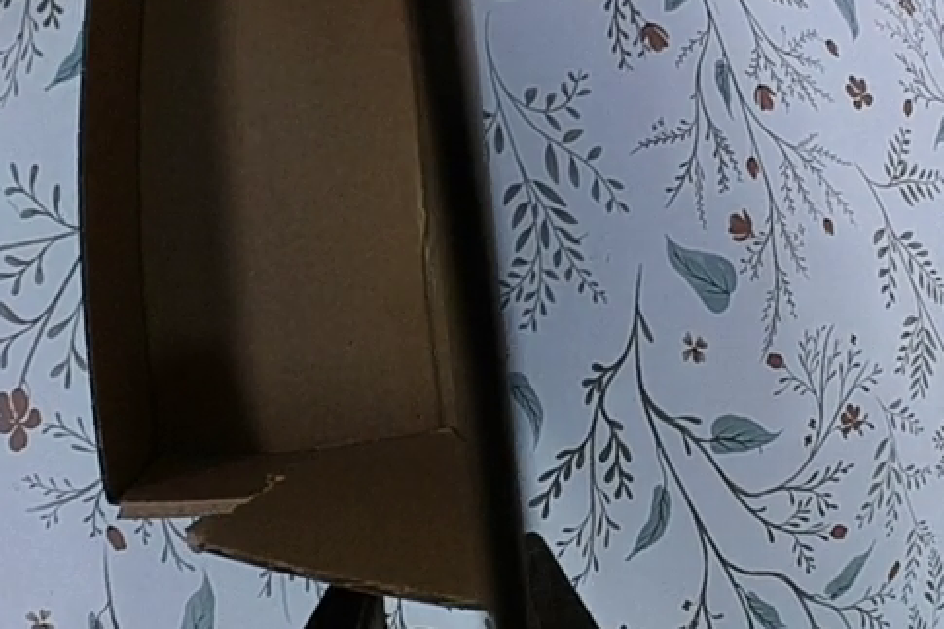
**Question:** Check: the box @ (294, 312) lies to the left of the end effector?
a) Yes
b) No
**Answer:** a

